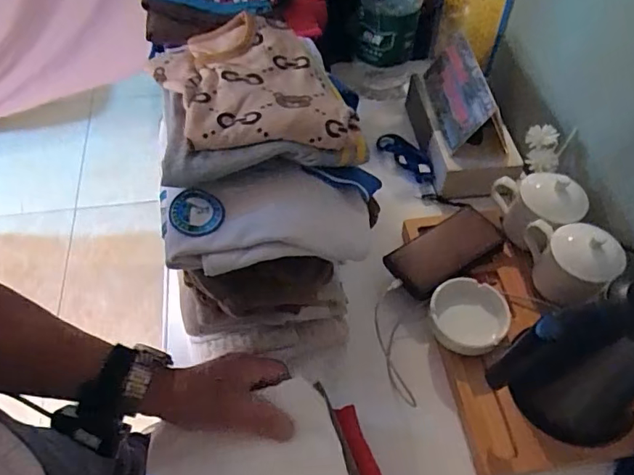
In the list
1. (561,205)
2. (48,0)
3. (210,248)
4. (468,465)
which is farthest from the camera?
(48,0)

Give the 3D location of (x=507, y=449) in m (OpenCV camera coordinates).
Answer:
(0.220, 0.246, 0.591)

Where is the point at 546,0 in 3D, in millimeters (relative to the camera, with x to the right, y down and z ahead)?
(401, -415, 897)

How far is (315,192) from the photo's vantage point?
52.4cm

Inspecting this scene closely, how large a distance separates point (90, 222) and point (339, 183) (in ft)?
4.777

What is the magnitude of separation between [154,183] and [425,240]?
127.9cm

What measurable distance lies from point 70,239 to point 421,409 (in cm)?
134.1

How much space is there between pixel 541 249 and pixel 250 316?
0.403m

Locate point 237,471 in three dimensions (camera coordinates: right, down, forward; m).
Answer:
(-0.077, 0.225, 0.485)

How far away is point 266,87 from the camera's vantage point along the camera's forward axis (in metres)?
0.526

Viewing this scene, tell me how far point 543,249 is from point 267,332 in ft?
1.269

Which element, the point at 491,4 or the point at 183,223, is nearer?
the point at 183,223

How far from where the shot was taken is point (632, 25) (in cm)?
84.3

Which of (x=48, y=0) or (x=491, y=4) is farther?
(x=48, y=0)

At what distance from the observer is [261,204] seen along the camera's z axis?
0.505 m

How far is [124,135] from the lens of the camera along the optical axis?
1916 millimetres

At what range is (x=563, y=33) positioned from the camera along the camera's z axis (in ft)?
3.044

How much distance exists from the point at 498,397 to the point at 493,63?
0.683 meters

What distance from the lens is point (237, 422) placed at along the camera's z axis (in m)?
0.505

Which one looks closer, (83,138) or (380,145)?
(380,145)

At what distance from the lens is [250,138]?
482mm

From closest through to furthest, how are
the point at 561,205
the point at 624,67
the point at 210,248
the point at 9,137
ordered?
1. the point at 210,248
2. the point at 561,205
3. the point at 624,67
4. the point at 9,137

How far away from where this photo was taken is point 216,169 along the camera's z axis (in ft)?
1.595
